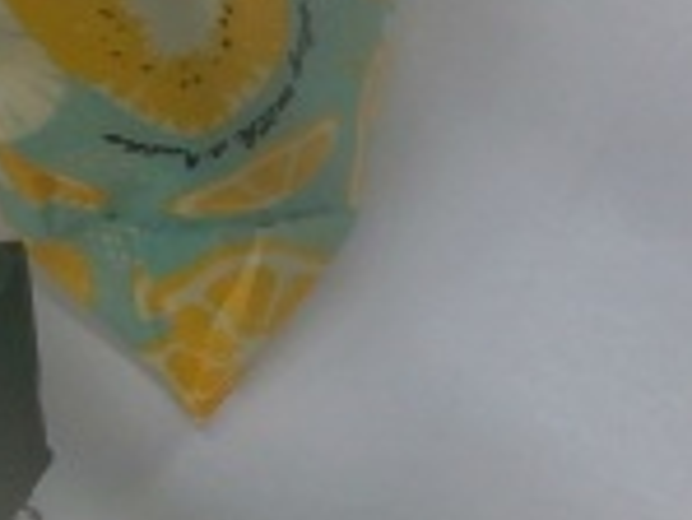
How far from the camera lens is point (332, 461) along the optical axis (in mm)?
218

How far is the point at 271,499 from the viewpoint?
0.22 metres

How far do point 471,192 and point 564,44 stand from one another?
0.04 m

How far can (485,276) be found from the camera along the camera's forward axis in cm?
22.0

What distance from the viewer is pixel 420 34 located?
9.03 inches

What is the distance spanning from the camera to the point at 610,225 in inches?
8.62

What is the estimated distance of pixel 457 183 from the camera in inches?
8.81

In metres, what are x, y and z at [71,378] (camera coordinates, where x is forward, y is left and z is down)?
(0.227, 0.061, 0.026)

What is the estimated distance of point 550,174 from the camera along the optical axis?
0.22 meters

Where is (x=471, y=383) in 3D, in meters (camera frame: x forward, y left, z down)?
(0.217, -0.027, 0.026)

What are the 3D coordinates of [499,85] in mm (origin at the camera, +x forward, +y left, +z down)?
(226, -35, -39)

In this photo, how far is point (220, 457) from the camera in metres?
0.22

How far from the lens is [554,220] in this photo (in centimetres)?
22.0
